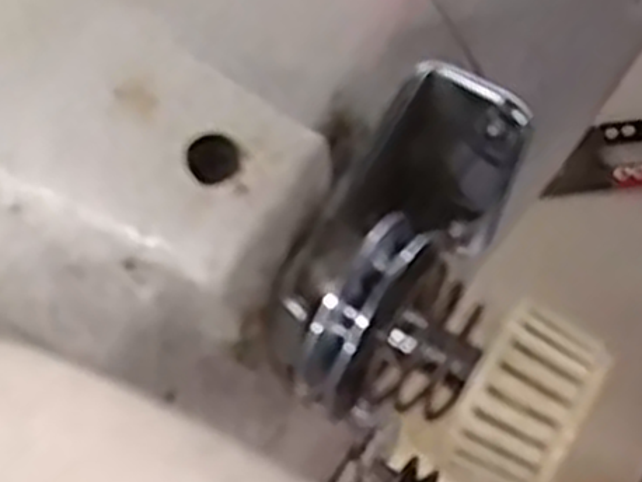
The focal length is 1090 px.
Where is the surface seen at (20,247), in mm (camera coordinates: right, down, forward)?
(-22, 0, 81)

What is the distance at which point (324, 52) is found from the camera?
0.296 ft

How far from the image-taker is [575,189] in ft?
1.062

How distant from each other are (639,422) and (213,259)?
9.48 inches

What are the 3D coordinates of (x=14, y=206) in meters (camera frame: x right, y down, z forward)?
(-0.022, -0.003, 0.081)

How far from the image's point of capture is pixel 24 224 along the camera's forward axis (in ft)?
0.266

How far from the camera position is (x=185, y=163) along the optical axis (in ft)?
0.266

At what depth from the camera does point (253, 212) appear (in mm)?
79

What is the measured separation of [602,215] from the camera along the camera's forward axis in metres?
0.318

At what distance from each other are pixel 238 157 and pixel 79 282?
0.015 m

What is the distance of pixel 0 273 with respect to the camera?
0.262 ft

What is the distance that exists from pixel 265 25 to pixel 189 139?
0.013 metres

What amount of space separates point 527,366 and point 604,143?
0.867 feet

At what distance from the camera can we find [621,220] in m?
0.318

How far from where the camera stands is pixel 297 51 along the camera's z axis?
9.0 cm

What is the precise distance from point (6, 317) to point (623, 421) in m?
0.245

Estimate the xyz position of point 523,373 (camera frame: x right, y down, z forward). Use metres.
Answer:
(0.015, 0.010, 0.079)
